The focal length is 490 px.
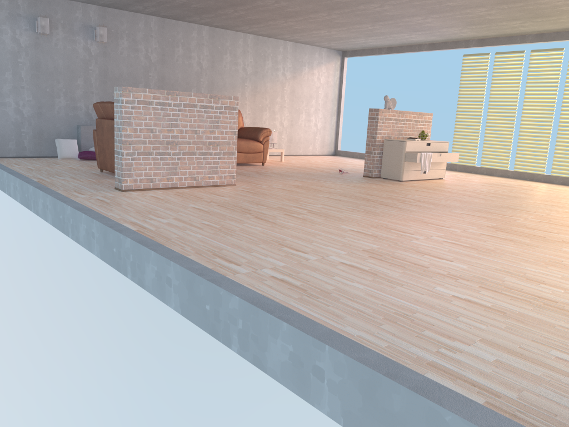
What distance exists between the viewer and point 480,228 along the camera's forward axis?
13.9ft

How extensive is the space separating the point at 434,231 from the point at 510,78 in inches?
240

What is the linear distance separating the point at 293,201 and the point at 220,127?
136 centimetres

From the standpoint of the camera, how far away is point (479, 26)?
799cm

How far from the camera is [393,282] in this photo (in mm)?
2670

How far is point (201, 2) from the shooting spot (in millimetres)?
7396

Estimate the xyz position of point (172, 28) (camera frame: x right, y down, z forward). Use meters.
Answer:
(-2.03, -3.36, 8.93)

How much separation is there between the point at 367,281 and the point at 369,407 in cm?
125

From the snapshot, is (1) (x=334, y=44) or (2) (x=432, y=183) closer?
(2) (x=432, y=183)

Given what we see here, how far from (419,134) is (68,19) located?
5859 mm

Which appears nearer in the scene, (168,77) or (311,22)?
(311,22)

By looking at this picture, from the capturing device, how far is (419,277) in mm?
2774

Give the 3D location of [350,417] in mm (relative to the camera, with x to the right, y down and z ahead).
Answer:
(204, 626, 1511)

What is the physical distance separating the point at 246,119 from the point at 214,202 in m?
5.86

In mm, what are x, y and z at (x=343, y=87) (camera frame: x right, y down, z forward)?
(1408, -3036, 11833)

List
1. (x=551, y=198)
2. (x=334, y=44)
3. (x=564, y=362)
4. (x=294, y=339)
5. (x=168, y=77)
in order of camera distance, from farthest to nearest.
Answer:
(x=334, y=44)
(x=168, y=77)
(x=551, y=198)
(x=564, y=362)
(x=294, y=339)

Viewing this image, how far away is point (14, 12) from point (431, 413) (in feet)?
27.0

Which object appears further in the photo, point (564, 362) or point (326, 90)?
point (326, 90)

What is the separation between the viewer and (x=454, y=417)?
1.23 meters

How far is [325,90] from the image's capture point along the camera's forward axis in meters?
11.6

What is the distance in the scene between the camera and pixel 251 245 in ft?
10.7

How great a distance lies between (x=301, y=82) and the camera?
11093 millimetres

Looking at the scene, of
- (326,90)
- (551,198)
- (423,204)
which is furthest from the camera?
(326,90)
